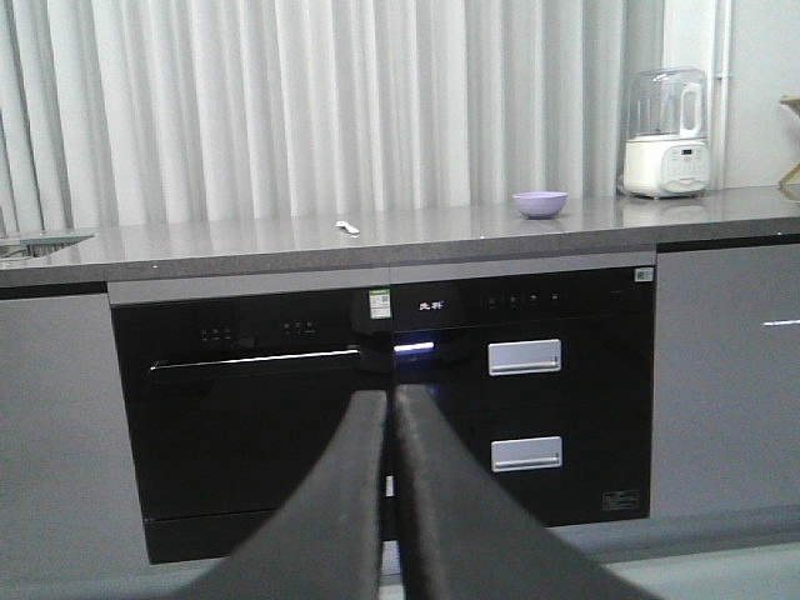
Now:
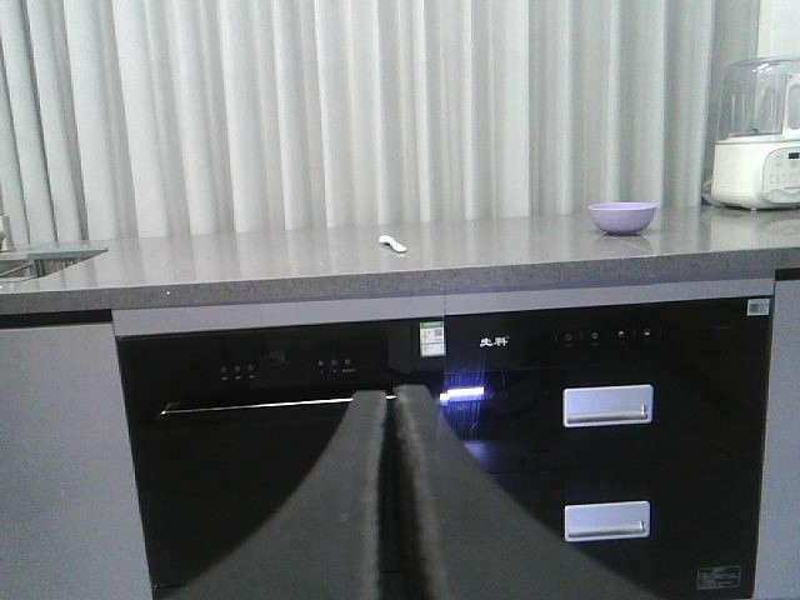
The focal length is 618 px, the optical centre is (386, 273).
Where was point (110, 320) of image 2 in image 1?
[105, 291]
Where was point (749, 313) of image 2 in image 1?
[636, 279]
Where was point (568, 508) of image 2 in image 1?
[494, 443]
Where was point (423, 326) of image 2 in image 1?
[372, 294]
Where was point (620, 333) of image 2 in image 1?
[533, 297]
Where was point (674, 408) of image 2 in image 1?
[578, 358]
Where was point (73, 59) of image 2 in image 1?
[58, 64]
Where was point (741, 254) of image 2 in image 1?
[628, 231]
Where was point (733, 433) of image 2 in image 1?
[626, 378]
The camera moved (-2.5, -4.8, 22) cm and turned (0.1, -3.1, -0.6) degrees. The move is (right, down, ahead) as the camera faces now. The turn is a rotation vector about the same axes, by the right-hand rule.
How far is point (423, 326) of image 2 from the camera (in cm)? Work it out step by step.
In image 1: (372, 294)
Lens distortion: small
With the camera's turn undone = (372, 294) rotated by (-0.1, 3.1, 0.6) degrees = (405, 295)
Disparity in y = 295 - 326 = -31 px
Pixels from centre = 295 - 273 = 22 px
Depth = (focal length * move down - pixels from centre * move ahead) / disparity = (618 * (-4.8) - 22 * 22) / (-31) = (-2966.4 - 484) / (-31) = -3450.4 / (-31) = 111.3 cm
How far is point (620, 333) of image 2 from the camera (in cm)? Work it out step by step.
In image 1: (533, 297)
Lens distortion: small
With the camera's turn undone = (533, 297) rotated by (-0.1, 3.1, 0.6) degrees = (569, 300)
Disparity in x = 569 - 620 = -51 px
Pixels from centre = 569 - 386 = 183 px
Depth = (focal length * move right - pixels from centre * move ahead) / disparity = (618 * (-2.5) - 183 * 22) / (-51) = (-1545 - 4026) / (-51) = -5571 / (-51) = 109.2 cm
